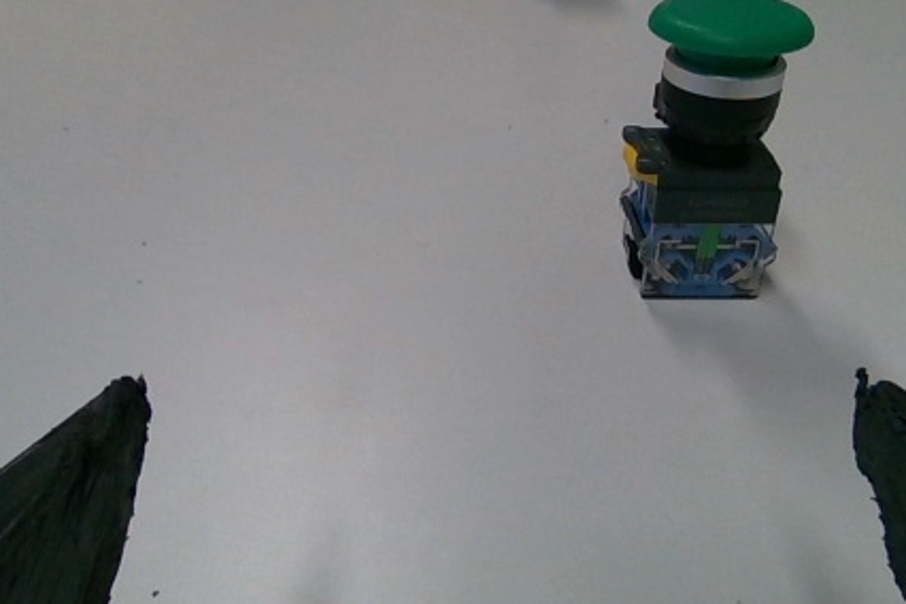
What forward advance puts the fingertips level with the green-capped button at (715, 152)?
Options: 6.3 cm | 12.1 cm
12.1 cm
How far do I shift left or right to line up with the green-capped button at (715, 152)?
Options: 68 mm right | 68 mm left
68 mm right
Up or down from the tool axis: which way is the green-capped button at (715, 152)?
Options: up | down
down
